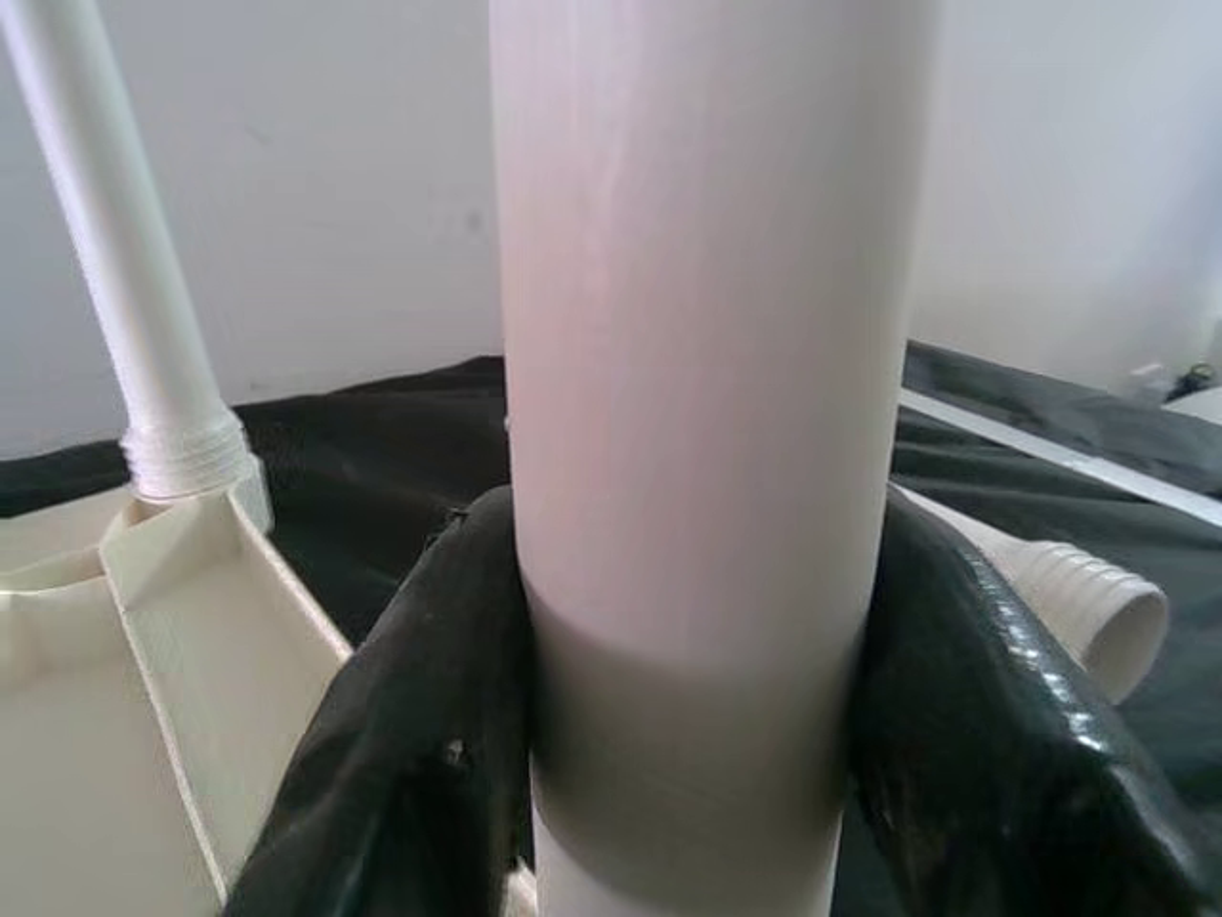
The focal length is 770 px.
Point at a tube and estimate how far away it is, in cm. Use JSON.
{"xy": [707, 161], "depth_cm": 5.5}
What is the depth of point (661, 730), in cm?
6.7
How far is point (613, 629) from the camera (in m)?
0.07
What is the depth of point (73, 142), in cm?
32.0
